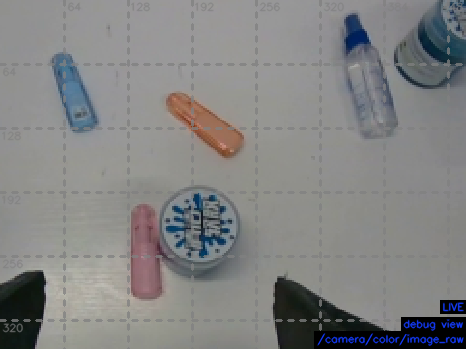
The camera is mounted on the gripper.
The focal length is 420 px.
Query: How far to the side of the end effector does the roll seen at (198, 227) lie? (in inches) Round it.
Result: 1 inch to the right.
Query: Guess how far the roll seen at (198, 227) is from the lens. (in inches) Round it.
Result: Approx. 13 inches.
